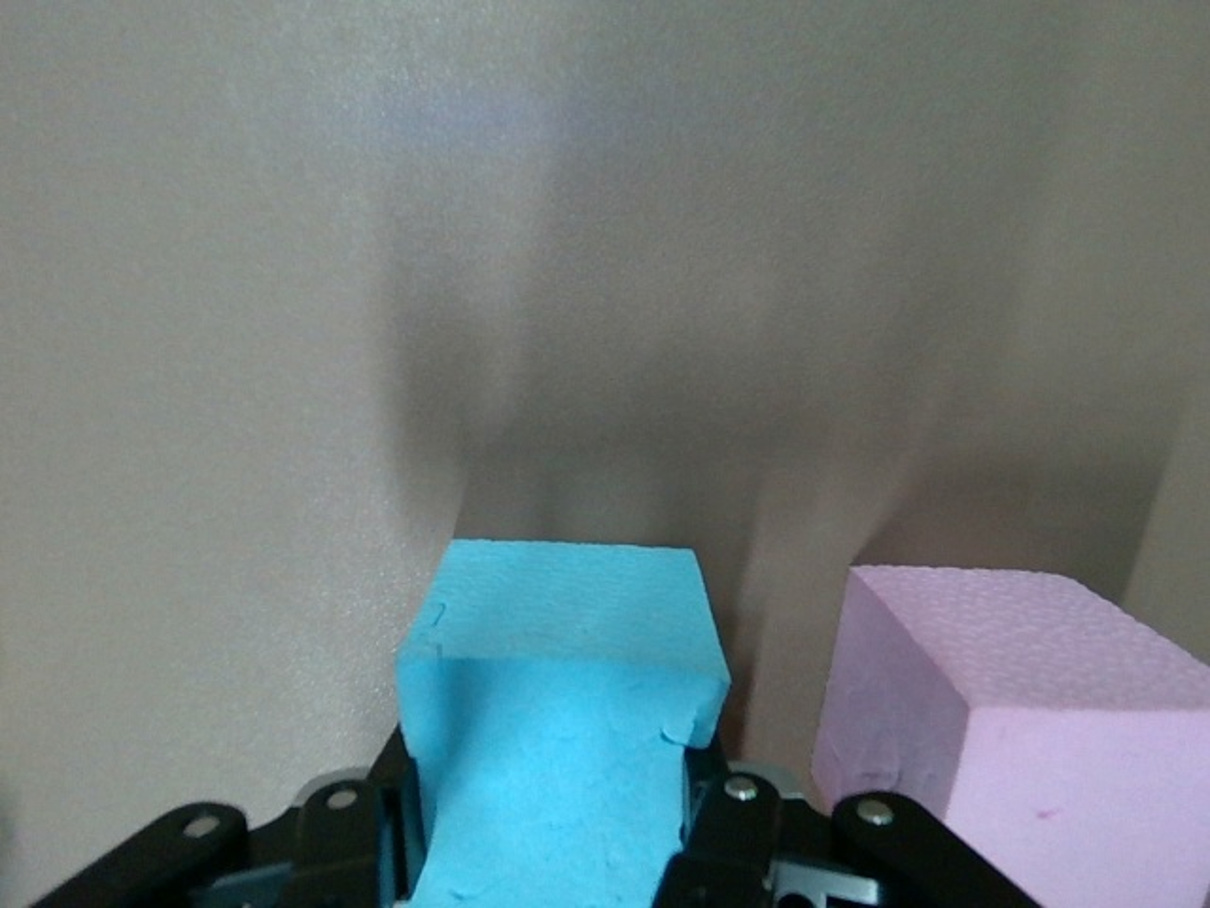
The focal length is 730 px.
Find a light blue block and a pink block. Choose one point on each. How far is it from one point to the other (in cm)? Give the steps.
Light blue block: pixel (564, 670), depth ~ 12.4 cm
Pink block: pixel (1002, 698), depth ~ 13.3 cm
Gap across the image ~ 8.0 cm
Depth gap = 13.3 - 12.4 = 0.9 cm
Straight-line distance = sqrt(gap across the image**2 + depth gap**2) = sqrt(8.0**2 + 0.9**2) = 8.1 cm
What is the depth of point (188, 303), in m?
0.158
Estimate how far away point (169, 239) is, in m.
0.155
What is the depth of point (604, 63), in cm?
15.0
